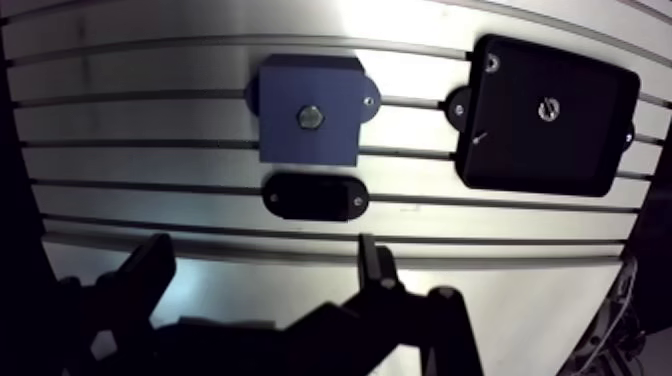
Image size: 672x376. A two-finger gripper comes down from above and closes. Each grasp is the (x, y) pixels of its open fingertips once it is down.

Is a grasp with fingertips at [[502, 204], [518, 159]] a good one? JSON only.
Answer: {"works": true}

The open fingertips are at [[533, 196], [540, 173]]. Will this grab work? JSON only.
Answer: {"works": true}

